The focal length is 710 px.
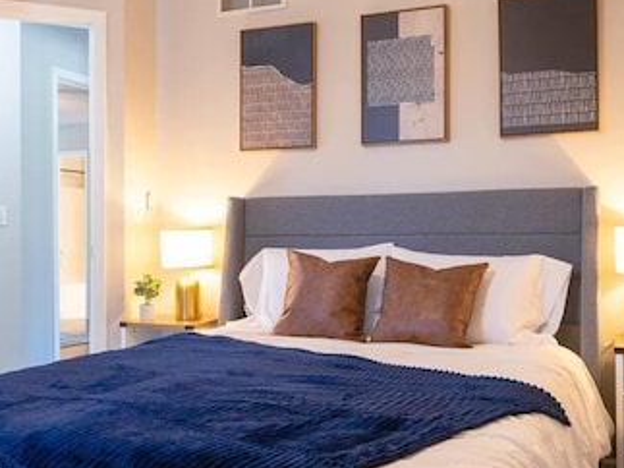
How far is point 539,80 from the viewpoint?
3217 mm

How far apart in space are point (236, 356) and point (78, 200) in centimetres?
473

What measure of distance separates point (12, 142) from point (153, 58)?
3.68ft

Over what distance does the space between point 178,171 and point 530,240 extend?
1.95 metres

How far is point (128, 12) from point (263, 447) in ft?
9.95

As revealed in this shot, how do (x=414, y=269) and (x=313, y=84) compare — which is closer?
(x=414, y=269)

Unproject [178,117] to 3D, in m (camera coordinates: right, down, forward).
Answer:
(-0.75, -0.66, 4.01)

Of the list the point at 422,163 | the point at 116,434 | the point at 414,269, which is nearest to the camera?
the point at 116,434

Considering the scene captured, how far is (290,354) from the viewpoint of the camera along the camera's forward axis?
2.50 metres

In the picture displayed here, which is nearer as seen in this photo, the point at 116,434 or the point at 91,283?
the point at 116,434

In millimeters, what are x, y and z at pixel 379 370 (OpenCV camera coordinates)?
(211, 426, 2228)

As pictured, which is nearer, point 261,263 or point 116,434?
point 116,434

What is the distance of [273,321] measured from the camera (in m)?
3.22

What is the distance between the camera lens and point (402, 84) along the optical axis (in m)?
3.47

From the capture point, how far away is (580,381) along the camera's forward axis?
96.8 inches

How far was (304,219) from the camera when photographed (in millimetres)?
3576

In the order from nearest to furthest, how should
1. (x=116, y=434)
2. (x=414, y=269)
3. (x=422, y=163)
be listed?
(x=116, y=434)
(x=414, y=269)
(x=422, y=163)

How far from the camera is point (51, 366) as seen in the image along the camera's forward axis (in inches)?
90.0

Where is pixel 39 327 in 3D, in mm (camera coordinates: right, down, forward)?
(-1767, 608, 4610)

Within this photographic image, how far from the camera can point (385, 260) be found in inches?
125

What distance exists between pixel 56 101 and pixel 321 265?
8.42 ft

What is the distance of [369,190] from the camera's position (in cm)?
356

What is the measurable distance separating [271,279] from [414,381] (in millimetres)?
1379
